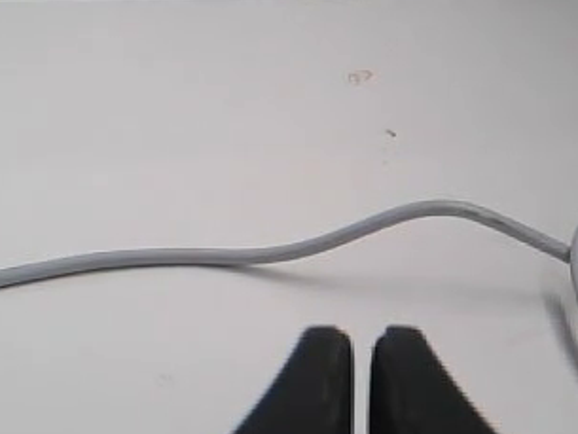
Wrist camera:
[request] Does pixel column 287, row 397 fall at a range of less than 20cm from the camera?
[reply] Yes
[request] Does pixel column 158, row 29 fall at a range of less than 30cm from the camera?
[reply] No
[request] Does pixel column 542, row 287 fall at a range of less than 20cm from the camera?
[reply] No
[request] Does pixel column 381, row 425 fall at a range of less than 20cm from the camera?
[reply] Yes
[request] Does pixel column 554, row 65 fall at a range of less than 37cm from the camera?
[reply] No
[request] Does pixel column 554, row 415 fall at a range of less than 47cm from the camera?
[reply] Yes
